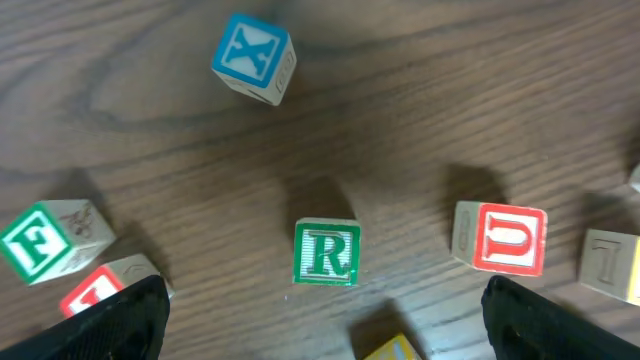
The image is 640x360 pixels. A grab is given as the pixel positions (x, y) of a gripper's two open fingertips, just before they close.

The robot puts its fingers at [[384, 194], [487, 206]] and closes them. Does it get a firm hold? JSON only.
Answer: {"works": false, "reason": "finger_hits_object"}

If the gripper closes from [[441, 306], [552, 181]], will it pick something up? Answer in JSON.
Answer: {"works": true}

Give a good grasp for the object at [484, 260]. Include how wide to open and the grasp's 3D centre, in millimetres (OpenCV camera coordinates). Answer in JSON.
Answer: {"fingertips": [[470, 289], [503, 179]], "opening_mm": 59, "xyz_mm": [84, 28, 166]}

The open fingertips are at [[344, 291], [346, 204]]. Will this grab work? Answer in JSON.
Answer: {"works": true}

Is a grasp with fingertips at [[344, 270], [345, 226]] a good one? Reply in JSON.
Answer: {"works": false, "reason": "too_narrow"}

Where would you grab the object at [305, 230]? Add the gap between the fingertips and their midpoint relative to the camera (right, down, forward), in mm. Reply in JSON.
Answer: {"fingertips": [[280, 245], [377, 248]], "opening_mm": 50, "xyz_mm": [3, 35, 170]}

